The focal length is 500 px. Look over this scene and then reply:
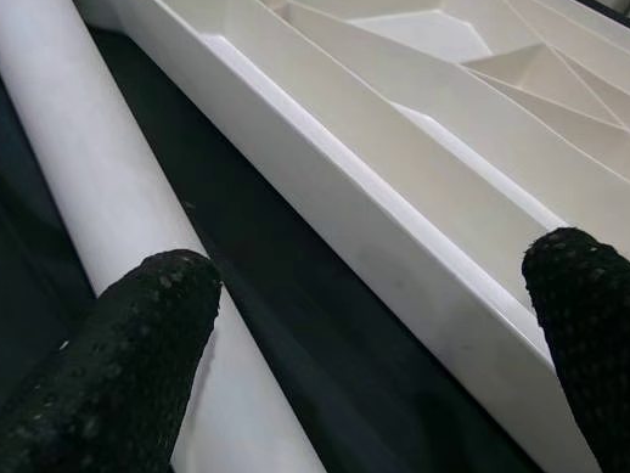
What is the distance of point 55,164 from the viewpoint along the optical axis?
0.155 metres

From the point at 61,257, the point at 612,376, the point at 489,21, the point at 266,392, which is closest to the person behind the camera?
the point at 612,376

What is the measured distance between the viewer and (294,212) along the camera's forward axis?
0.190 m

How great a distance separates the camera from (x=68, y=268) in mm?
154

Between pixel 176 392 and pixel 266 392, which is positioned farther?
pixel 266 392

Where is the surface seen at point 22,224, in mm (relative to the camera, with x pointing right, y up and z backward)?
(-93, 4, -160)

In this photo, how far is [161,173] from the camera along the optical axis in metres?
0.160

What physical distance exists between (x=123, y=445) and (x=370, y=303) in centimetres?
11.4

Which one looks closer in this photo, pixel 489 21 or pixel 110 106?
pixel 110 106

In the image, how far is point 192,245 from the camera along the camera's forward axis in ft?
0.467

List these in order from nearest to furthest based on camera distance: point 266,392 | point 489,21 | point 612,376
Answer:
1. point 612,376
2. point 266,392
3. point 489,21

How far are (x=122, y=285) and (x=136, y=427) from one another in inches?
0.90

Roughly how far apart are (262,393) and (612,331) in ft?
0.238

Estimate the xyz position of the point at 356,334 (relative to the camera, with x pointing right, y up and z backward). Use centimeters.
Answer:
(1.4, -3.2, -16.1)

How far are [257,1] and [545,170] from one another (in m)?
0.154

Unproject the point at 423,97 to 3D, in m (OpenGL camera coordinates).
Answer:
(0.056, 0.071, -0.250)

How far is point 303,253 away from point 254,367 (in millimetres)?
66

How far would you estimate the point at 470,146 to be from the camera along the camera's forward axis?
241 mm

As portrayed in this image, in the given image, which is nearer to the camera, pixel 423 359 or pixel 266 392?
pixel 266 392

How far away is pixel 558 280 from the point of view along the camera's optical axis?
81 mm

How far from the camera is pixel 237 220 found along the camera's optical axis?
0.594 feet

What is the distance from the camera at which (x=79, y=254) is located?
0.482 ft

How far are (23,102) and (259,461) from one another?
0.463 ft
